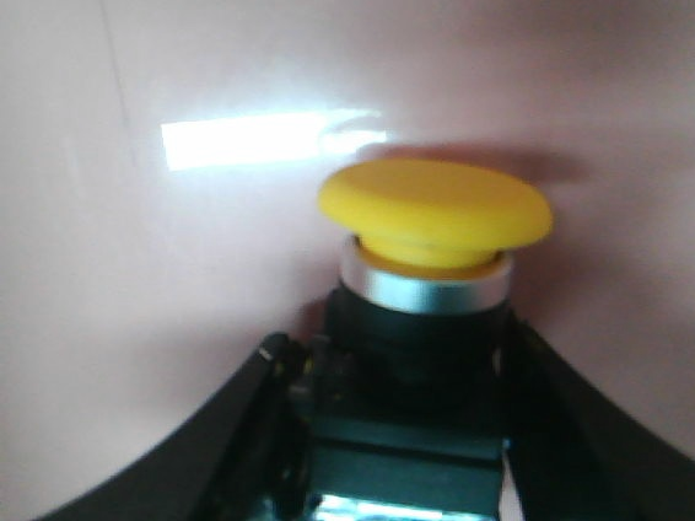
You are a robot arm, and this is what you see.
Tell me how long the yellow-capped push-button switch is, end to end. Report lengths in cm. 3.8 cm.
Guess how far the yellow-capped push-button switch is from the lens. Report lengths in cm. 8.9 cm.
